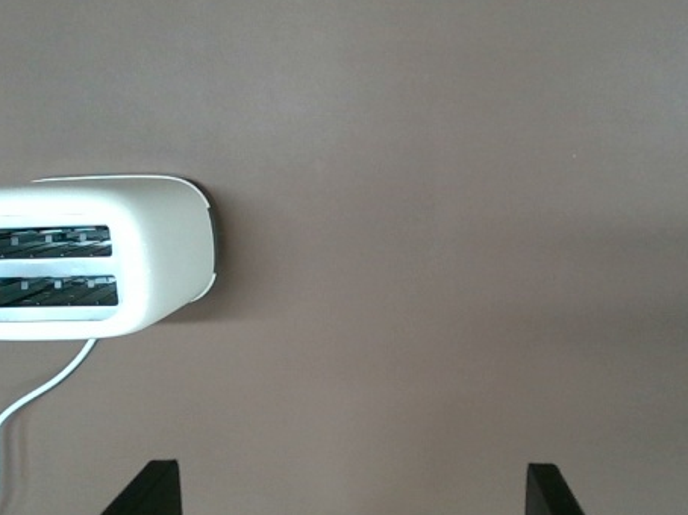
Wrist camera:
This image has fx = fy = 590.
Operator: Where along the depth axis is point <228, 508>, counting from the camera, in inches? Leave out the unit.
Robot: 27.6
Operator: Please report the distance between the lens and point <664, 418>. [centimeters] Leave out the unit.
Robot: 61.5
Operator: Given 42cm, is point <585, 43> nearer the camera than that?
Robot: No
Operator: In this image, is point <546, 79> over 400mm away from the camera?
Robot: Yes
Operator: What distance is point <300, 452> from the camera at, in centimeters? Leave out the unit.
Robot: 67.7
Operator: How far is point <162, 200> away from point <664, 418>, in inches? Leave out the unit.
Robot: 22.4
